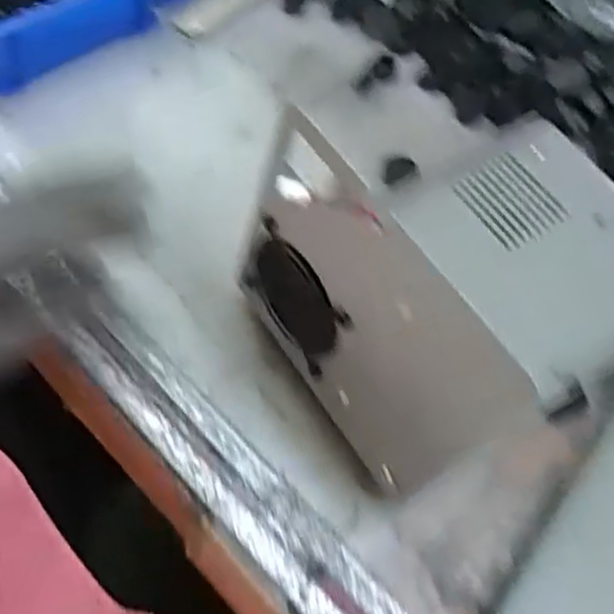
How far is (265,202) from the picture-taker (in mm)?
379

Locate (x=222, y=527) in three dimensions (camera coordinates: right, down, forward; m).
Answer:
(-0.045, 0.112, 0.403)

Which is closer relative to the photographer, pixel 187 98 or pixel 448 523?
pixel 448 523

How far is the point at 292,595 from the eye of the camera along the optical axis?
0.398 metres

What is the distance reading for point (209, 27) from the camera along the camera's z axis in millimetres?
569

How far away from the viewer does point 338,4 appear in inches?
23.15

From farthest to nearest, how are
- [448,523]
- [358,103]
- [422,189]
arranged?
[358,103] > [422,189] > [448,523]

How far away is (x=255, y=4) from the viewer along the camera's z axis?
591 mm

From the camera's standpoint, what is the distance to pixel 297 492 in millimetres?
422

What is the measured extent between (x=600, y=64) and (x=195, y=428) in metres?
0.397

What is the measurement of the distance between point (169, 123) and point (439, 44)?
8.32 inches

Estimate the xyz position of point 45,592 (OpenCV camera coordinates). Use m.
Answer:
(-0.181, 0.195, 0.527)

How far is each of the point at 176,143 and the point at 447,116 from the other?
201mm

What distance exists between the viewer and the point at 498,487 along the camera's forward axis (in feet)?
1.440

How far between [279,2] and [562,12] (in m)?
0.211

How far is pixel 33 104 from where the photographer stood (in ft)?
1.625

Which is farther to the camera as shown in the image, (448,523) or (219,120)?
(219,120)

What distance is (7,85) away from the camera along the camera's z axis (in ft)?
1.593

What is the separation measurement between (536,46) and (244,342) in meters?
0.329

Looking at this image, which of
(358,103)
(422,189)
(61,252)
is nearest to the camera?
(61,252)

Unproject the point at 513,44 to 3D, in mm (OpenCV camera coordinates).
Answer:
(155, -200, 589)

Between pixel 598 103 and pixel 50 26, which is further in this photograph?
pixel 598 103

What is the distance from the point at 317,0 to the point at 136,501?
0.441m
